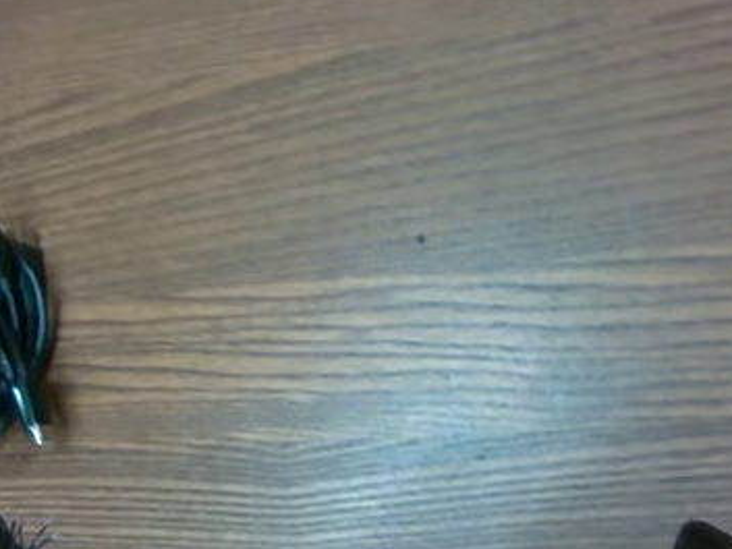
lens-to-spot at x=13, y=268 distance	33 centimetres.
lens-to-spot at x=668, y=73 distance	31 centimetres.
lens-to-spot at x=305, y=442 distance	29 centimetres.
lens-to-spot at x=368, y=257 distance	31 centimetres.
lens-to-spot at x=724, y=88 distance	31 centimetres.
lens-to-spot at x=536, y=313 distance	29 centimetres.
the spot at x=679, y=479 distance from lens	26 centimetres.
